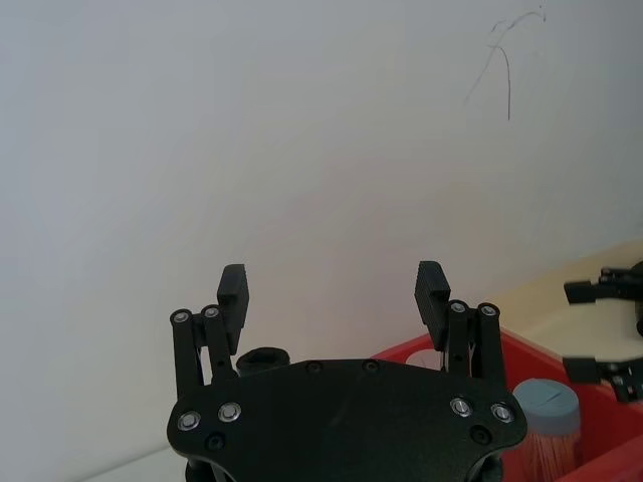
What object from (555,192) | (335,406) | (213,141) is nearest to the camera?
(335,406)

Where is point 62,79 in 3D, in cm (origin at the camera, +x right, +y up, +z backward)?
(-25.2, 15.9, -38.2)

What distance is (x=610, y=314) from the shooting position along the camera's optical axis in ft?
2.005

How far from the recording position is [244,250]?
1.623 ft

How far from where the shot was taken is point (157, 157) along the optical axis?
429 mm

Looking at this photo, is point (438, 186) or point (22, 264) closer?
point (22, 264)

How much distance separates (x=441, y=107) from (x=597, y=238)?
0.403 metres

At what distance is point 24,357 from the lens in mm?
424

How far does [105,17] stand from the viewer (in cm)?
38.2

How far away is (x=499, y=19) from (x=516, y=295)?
0.422 meters

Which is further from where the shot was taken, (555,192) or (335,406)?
(555,192)

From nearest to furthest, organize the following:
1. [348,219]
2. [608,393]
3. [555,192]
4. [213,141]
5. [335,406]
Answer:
[335,406] < [608,393] < [213,141] < [348,219] < [555,192]

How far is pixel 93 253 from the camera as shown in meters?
0.432

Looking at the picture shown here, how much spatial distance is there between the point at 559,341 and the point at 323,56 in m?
0.529

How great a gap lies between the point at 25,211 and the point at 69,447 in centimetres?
27.4

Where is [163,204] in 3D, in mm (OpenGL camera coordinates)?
(-178, 43, -445)

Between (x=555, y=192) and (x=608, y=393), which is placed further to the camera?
(x=555, y=192)

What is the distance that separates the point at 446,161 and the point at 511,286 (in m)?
0.252

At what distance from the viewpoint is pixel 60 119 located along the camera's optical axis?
0.389 m

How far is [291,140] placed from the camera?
1.573 ft

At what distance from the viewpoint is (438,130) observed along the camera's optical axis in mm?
550

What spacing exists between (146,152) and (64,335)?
0.734 feet

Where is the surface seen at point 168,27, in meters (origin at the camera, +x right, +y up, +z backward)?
(-0.156, 0.220, -0.402)
